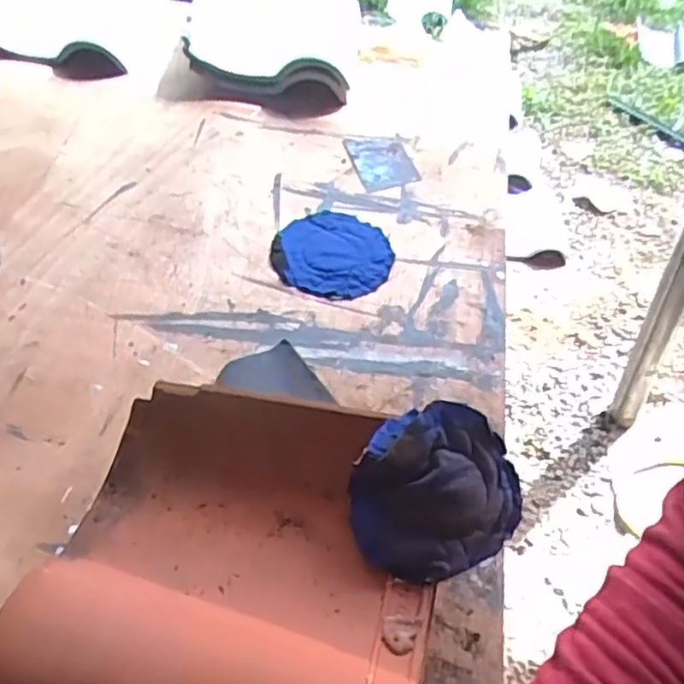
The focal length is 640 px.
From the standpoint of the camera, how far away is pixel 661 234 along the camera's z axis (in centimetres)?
217.4

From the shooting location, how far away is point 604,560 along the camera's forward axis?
1.39 m

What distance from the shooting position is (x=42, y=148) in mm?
1039

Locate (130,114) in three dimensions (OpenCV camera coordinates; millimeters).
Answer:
(-369, -397, 1118)

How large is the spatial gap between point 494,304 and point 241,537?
45.4 cm

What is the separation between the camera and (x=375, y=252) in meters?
0.89

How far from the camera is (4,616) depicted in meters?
0.49

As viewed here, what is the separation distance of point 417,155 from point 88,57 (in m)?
0.65

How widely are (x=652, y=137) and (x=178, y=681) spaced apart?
2.73 meters

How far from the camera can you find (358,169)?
3.401ft

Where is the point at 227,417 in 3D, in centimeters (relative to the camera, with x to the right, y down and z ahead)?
(-10.8, 7.1, 60.2)

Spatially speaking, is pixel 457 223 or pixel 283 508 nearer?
pixel 283 508

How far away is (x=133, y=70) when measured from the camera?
119.2 cm

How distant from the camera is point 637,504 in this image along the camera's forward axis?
1.47 meters

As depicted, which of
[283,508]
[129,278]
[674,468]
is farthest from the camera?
[674,468]

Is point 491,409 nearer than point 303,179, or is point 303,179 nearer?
point 491,409

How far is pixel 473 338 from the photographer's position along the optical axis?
0.80 metres

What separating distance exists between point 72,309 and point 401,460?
0.51 m

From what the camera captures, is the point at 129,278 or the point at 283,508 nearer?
the point at 283,508

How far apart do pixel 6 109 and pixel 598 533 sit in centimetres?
147.6

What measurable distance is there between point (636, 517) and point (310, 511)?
3.771 feet

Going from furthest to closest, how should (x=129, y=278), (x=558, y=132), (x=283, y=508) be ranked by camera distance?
1. (x=558, y=132)
2. (x=129, y=278)
3. (x=283, y=508)

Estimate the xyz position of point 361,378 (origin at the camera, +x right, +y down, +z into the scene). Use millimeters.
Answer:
(22, 42, 751)
